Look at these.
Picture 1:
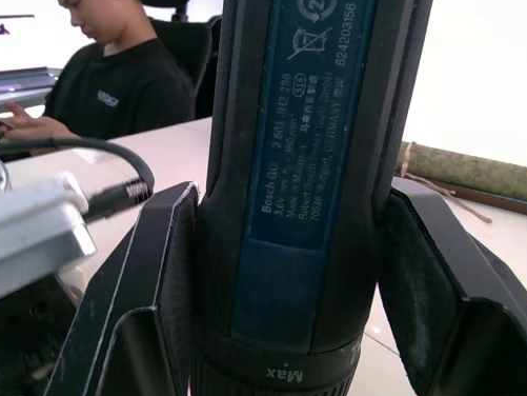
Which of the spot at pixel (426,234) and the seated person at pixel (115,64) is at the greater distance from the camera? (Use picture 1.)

seated person at pixel (115,64)

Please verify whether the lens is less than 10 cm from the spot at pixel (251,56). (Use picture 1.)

yes

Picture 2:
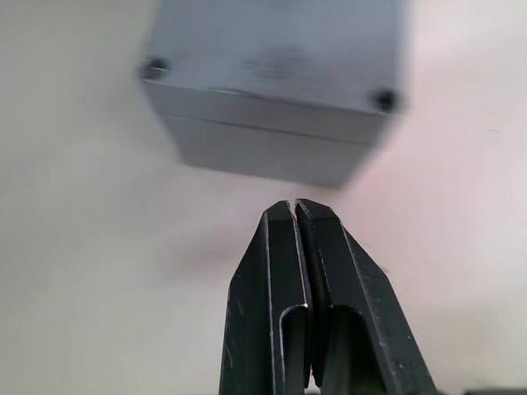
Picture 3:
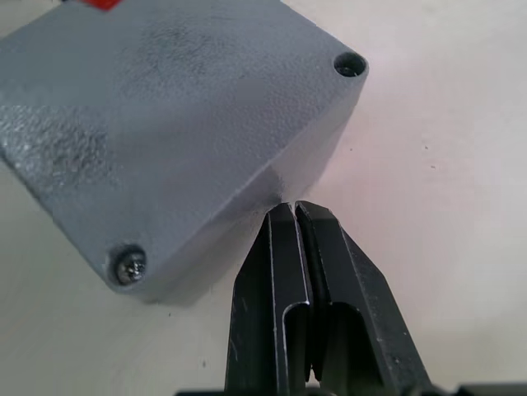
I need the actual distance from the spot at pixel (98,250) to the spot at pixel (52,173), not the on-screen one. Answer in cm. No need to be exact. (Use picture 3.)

2

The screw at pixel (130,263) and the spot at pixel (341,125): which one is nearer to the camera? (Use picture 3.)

screw at pixel (130,263)

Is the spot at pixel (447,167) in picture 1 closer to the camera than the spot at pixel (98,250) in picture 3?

no

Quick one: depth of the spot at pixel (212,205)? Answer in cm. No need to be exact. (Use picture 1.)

8

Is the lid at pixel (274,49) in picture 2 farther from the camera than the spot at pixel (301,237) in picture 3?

yes

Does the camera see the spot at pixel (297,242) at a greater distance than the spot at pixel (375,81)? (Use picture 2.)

no

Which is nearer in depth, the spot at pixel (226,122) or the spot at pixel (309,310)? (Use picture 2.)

spot at pixel (309,310)

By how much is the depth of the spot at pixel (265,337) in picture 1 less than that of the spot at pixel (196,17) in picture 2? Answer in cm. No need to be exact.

2

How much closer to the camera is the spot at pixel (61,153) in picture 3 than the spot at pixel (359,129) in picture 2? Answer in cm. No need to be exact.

3

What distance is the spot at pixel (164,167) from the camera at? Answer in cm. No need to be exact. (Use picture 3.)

7

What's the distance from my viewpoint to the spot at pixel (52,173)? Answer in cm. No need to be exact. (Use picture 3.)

7

